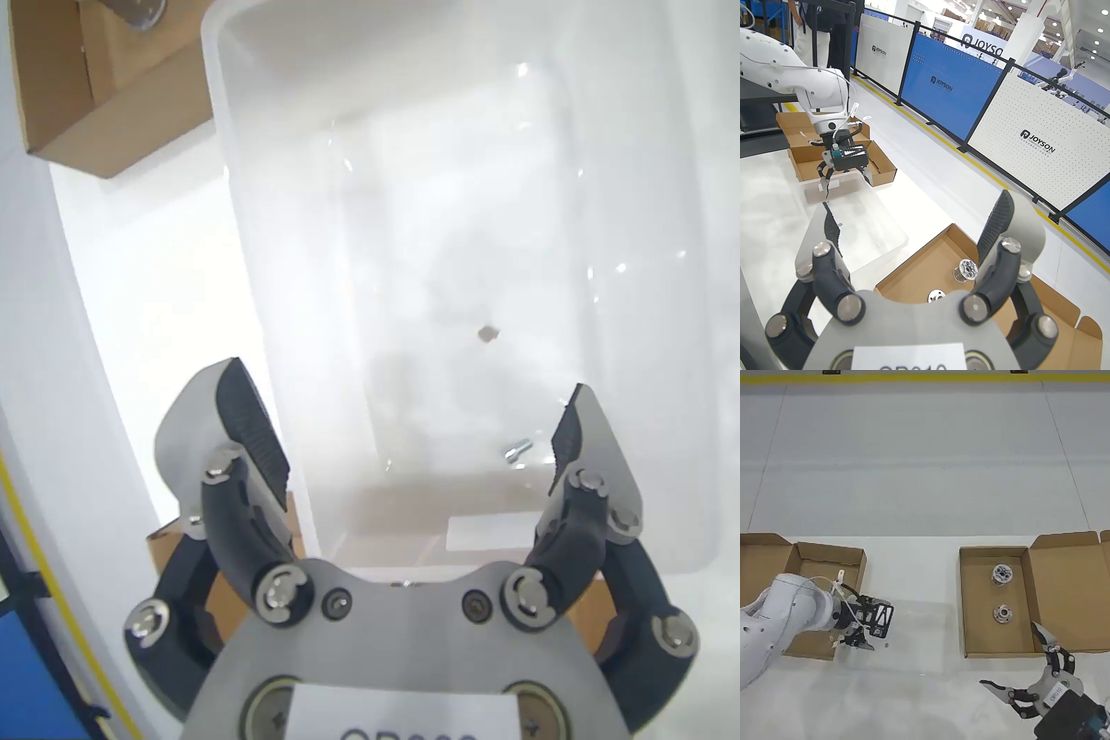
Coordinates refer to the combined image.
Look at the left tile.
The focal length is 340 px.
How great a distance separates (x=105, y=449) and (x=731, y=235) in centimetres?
152.3

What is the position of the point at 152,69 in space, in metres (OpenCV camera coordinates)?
(-0.144, -0.199, 0.214)

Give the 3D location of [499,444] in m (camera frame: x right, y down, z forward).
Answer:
(0.093, 0.054, 0.236)

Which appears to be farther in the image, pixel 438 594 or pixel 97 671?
pixel 97 671

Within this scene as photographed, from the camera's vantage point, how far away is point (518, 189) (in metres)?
0.210

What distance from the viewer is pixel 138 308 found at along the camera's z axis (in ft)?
1.016

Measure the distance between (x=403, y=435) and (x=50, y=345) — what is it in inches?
54.95

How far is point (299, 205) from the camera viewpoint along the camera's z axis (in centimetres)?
24.3

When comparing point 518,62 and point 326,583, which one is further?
point 518,62

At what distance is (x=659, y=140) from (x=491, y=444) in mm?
225

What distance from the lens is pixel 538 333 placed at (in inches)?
8.65

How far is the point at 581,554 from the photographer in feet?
0.215

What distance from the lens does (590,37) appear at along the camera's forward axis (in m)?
0.184

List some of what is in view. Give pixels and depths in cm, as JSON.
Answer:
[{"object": "tiny nut", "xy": [486, 334], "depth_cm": 22.8}, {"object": "bin", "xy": [438, 212], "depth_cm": 22.5}, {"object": "small bolt", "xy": [516, 451], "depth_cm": 23.3}]

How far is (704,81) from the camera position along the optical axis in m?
0.173

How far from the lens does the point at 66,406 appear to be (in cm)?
115.4

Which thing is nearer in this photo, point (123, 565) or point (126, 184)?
point (126, 184)
